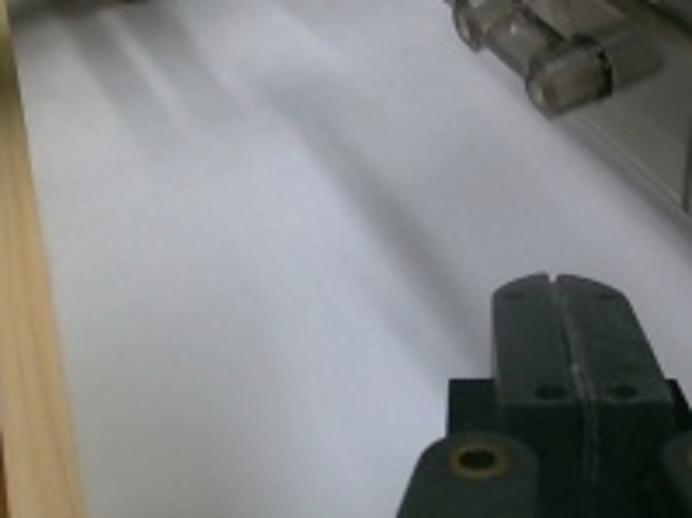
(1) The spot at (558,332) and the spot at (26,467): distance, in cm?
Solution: 16.9 cm
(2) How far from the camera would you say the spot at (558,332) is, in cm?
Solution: 9.0 cm
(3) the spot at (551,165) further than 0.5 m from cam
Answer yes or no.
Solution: No
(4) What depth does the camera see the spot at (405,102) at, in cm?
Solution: 26.8 cm
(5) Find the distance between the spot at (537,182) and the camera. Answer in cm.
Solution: 22.4 cm
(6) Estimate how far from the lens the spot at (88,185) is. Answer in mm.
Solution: 271 mm
